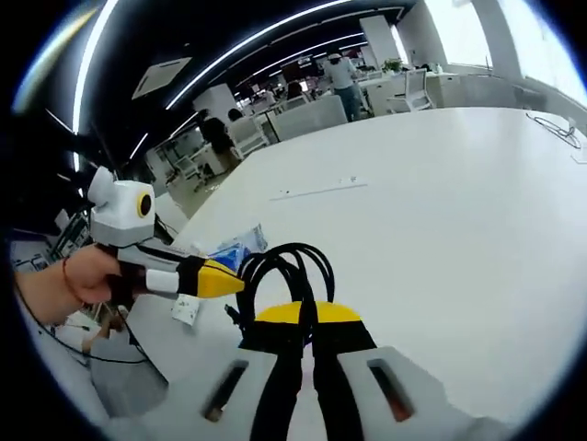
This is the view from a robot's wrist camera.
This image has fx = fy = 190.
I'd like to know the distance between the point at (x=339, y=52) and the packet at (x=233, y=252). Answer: 113.4 inches
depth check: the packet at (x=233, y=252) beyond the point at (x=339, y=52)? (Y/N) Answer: N
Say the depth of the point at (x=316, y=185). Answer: 21.2 inches
